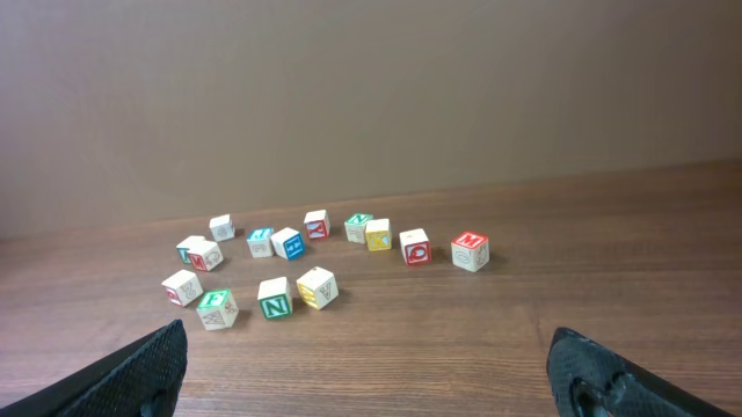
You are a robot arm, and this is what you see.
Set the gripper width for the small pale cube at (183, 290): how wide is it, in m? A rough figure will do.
Approx. 0.04 m
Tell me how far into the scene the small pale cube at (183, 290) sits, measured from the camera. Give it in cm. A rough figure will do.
Approx. 44 cm
